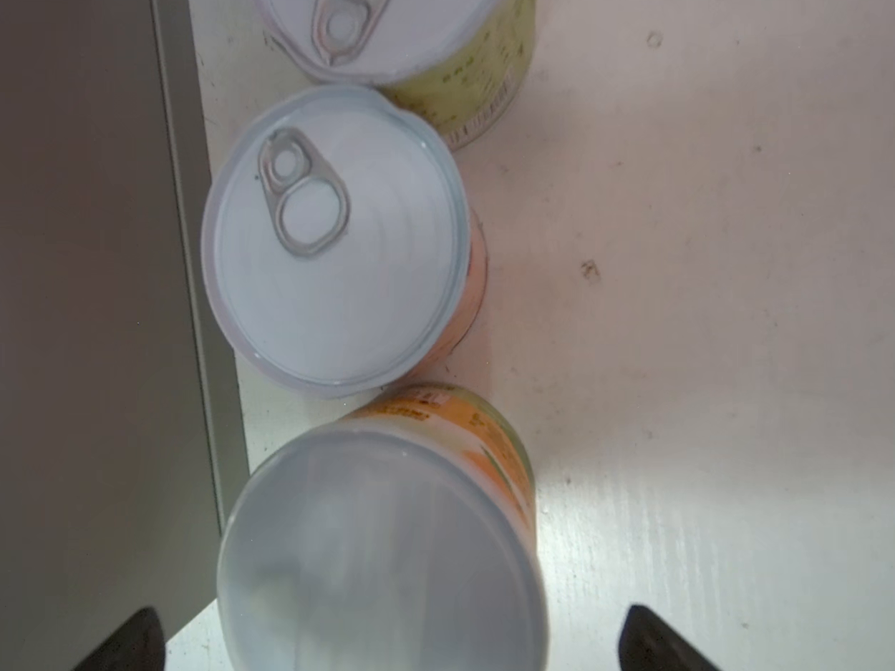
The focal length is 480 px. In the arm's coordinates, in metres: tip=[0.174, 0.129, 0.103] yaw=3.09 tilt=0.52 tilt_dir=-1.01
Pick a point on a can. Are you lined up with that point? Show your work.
Can: pixel (342, 237)
Going straight down, the gripper lands at: (378, 634)
Gap right in the image ≈ -0.020 m
Gap up in the image ≈ 0.079 m
Image right, in the arm's axes = (cos(yaw), sin(yaw)) = (cos(3.09), sin(3.09)) = (-0.999, 0.052)
Image up, in the arm's axes = (-sin(yaw), cos(yaw)) = (-0.052, -0.999)
Move = gap right · image right + gap up · image up = -0.020 · (-0.999, 0.052) + 0.079 · (-0.052, -0.999) = (0.016, -0.080) m
Target = tip + move = (0.174, 0.129) + (0.016, -0.080) = (0.190, 0.049) m
Length of the move = √(0.016² + (-0.080)²) = 0.082 m
Lined up (within 0.02 m)? 0.082 ≥ 0.02, so no
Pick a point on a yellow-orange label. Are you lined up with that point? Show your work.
Yellow-orange label: pixel (462, 91)
Going straight down, the gripper lands at: (378, 634)
Gap right in the image ≈ 0.009 m
Gap up in the image ≈ 0.118 m
Image right, in the arm's axes = (cos(yaw), sin(yaw)) = (cos(3.09), sin(3.09)) = (-0.999, 0.052)
Image up, in the arm's axes = (-sin(yaw), cos(yaw)) = (-0.052, -0.999)
Move = gap right · image right + gap up · image up = 0.009 · (-0.999, 0.052) + 0.118 · (-0.052, -0.999) = (-0.015, -0.117) m
Target = tip + move = (0.174, 0.129) + (-0.015, -0.117) = (0.159, 0.012) m
Length of the move = √((-0.015)² + (-0.117)²) = 0.118 m
Lined up (within 0.02 m)? 0.118 ≥ 0.02, so no
